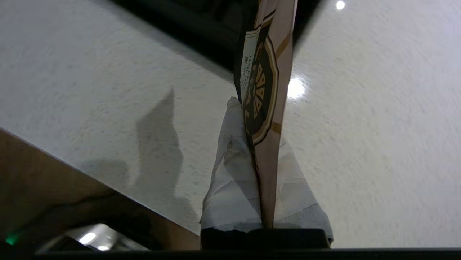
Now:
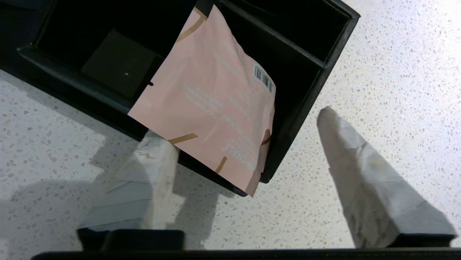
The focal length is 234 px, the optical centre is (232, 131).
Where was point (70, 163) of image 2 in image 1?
[143, 68]
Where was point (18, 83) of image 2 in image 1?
[106, 10]
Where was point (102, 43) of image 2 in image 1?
out of view
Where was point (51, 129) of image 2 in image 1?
[129, 43]
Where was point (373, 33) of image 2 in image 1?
out of view
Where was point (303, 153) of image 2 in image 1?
[317, 68]
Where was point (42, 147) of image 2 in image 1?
[125, 56]
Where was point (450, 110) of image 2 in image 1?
out of view
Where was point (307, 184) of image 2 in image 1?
[319, 93]
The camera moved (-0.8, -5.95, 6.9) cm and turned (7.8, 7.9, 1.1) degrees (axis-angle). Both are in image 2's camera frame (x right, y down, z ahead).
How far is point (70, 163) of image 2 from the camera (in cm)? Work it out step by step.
Match in image 1: (143, 68)
Lens distortion: small
Corrected for the turn = (143, 68) rotated by (-7.8, -7.9, -1.1) degrees = (106, 100)
Parallax in y = 100 - 163 = -63 px
Pixels from centre = 100 - 131 = -31 px
Depth = (focal length × move down - pixels from centre × move ahead) / parallax = (234 × (-5.95) - (-31) × 6.9) / (-63) = (-1392.3 - (-213.9)) / (-63) = -1178.4 / (-63) = 18.7 cm
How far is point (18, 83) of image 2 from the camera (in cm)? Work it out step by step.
Match in image 1: (106, 10)
Lens distortion: small
Corrected for the turn = (106, 10) rotated by (-7.8, -7.9, -1.1) degrees = (68, 42)
Parallax in x = 68 - 18 = 50 px
Pixels from centre = 68 - 232 = -164 px
Depth = (focal length × move right - pixels from centre × move ahead) / parallax = (234 × (-0.8) - (-164) × 6.9) / 50 = (-187.2 - (-1131.6)) / 50 = 944.4 / 50 = 18.9 cm
